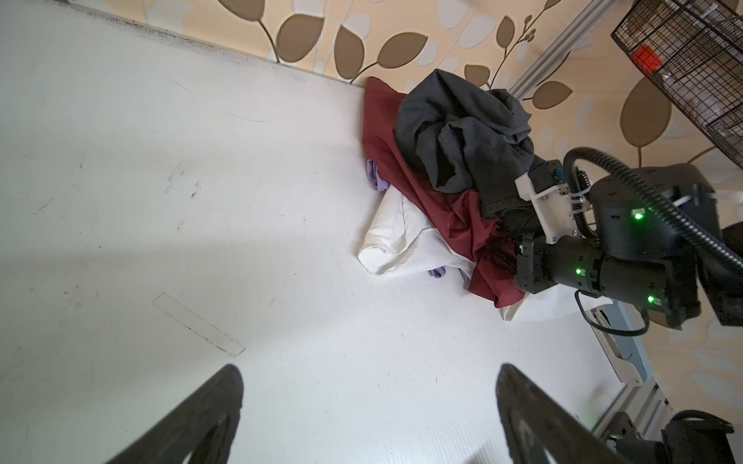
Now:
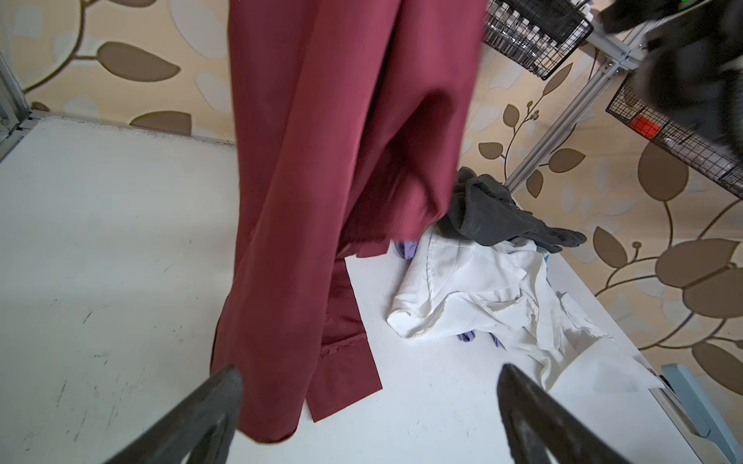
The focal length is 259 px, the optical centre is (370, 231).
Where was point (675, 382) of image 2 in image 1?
[612, 316]
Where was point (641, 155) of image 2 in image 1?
[629, 94]
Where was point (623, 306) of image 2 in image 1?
hidden
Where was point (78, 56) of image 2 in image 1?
out of view
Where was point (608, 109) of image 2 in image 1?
[614, 34]
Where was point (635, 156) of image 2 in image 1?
[623, 95]
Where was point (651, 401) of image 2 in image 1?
[589, 331]
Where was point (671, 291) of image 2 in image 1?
hidden
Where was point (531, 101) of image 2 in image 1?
[531, 16]
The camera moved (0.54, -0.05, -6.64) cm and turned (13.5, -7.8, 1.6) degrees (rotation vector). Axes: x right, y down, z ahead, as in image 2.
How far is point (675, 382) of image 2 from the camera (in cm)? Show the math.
In image 1: (612, 316)
Lens distortion: small, but non-square pixels can throw off triangulation
Depth by eye ≈ 46.8 cm
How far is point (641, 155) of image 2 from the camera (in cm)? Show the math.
In image 1: (629, 94)
Lens distortion: small, but non-square pixels can throw off triangulation
Depth by eye ≈ 61.2 cm
